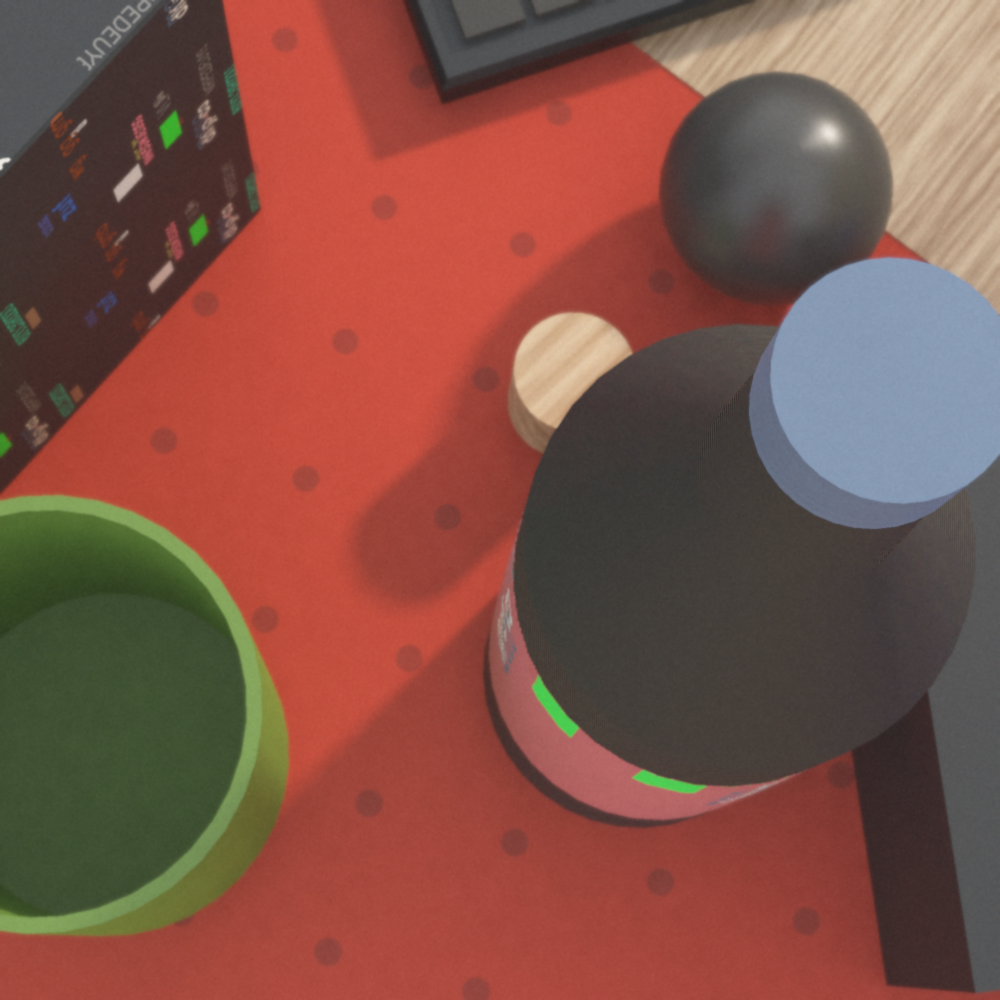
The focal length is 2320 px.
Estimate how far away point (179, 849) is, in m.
0.553
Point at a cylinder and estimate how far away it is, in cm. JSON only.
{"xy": [559, 371], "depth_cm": 55.2}
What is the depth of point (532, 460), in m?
0.579
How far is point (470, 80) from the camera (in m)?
0.584
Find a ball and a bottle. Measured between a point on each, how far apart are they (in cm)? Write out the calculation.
Ball: at (775, 186), depth ~ 53.7 cm
Bottle: at (748, 548), depth ~ 32.2 cm
Gap in the image plane ~ 8.5 cm
Depth gap = 53.7 - 32.2 = 21.5 cm
Distance = sqrt(gap in the image plane**2 + depth gap**2) = sqrt(8.5**2 + 21.5**2) = 23.1 cm
